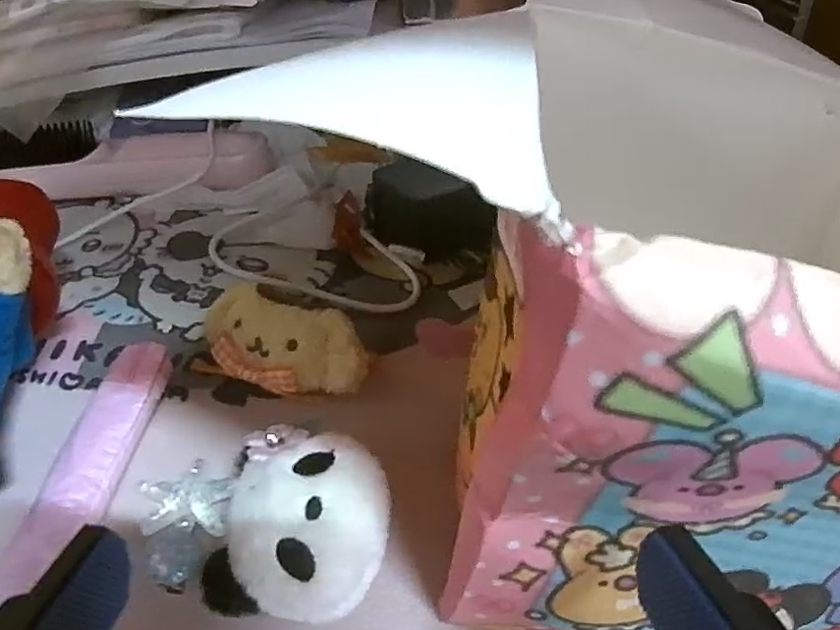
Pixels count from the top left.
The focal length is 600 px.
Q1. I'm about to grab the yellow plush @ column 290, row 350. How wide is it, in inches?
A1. Side to side, the width of the yellow plush @ column 290, row 350 is about 1.3 inches.

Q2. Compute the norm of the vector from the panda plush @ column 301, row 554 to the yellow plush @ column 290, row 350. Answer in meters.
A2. A string stretched from the panda plush @ column 301, row 554 to the yellow plush @ column 290, row 350 would measure 0.082 meters.

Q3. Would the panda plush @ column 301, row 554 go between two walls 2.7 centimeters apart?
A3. No

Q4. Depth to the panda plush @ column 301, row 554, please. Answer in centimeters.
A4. From the viewpoint of this photo, the panda plush @ column 301, row 554 is 15.4 centimeters away.

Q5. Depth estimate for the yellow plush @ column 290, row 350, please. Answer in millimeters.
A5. From the lens, the yellow plush @ column 290, row 350 is about 214 millimeters away.

